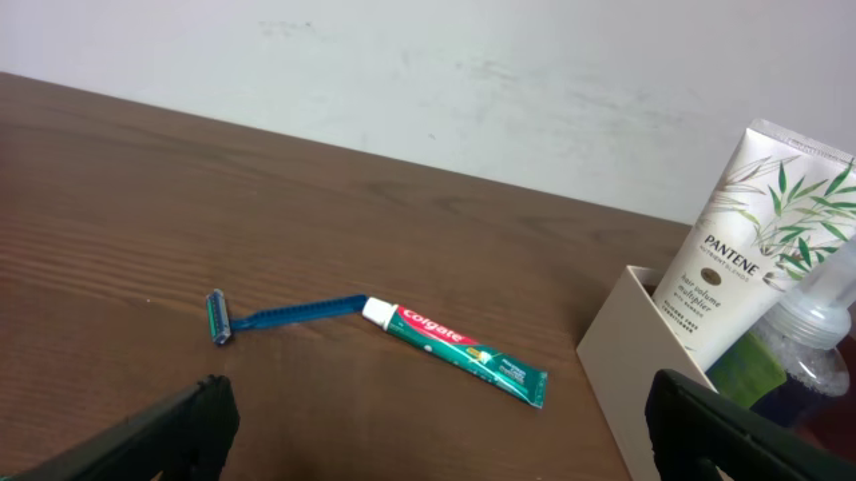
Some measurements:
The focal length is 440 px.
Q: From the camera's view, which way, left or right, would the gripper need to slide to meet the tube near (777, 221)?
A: right
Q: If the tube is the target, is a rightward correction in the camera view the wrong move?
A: no
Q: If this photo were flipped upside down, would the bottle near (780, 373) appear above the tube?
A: yes
